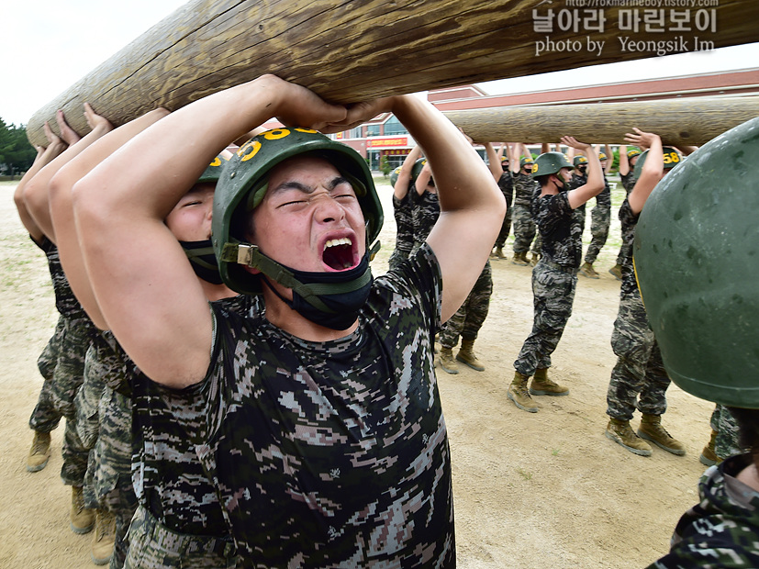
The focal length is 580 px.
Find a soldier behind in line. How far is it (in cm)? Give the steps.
Position in the image: (134, 409)
Edge pixels: (123, 128), (157, 567)
Apparent span = √((157 − 123)² + (567 − 128)²) = 440 px
True span ≈ 90.9 cm
Depth = focal length × true span ÷ apparent span = 580 × 90.9 ÷ 440 = 119.8 cm
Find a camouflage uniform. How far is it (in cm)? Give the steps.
Position in the image: (330, 433)
Edge pixels: (310, 566), (415, 251)
Apparent span = √((415 − 310)² + (566 − 251)²) = 332 px
True span ≈ 50.9 cm
Depth = focal length × true span ÷ apparent span = 580 × 50.9 ÷ 332 = 88.9 cm
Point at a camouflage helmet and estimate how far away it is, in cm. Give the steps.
Position in the image: (254, 184)
Edge pixels: (212, 236), (351, 149)
Apparent span = √((351 − 212)² + (236 − 149)²) = 164 px
True span ≈ 26.8 cm
Depth = focal length × true span ÷ apparent span = 580 × 26.8 ÷ 164 = 94.8 cm
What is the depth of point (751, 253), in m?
0.675
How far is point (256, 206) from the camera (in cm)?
94.9
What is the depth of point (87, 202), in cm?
84.3
